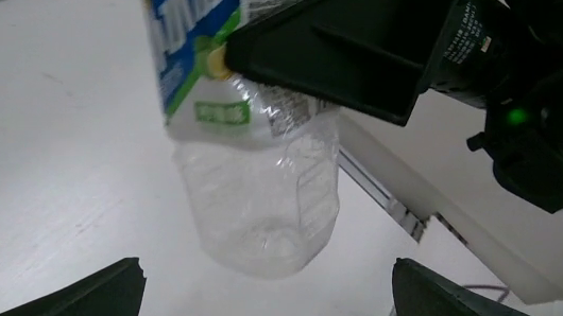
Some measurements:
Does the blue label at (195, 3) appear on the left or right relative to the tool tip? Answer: left
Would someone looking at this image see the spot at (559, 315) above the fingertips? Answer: no
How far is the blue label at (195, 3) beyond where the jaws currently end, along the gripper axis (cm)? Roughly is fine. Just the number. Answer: 6
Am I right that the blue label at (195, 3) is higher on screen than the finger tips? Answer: yes
